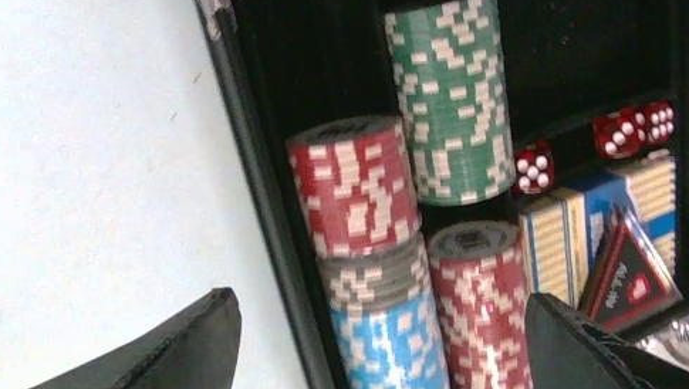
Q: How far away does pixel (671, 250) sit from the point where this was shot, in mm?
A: Roughly 291mm.
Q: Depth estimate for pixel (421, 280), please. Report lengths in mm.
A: It's 214mm away.
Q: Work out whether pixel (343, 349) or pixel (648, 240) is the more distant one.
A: Pixel (648, 240), I'd say.
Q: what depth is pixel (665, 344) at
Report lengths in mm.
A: I'd estimate 341mm.
